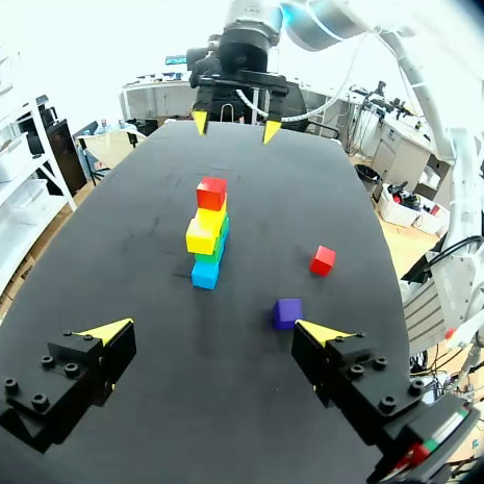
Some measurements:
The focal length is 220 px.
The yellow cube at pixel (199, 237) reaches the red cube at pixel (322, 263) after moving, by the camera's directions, 17.8 cm right, 3.7 cm down and 4.8 cm forward.
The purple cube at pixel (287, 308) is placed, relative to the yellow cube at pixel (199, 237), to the right in this shot.
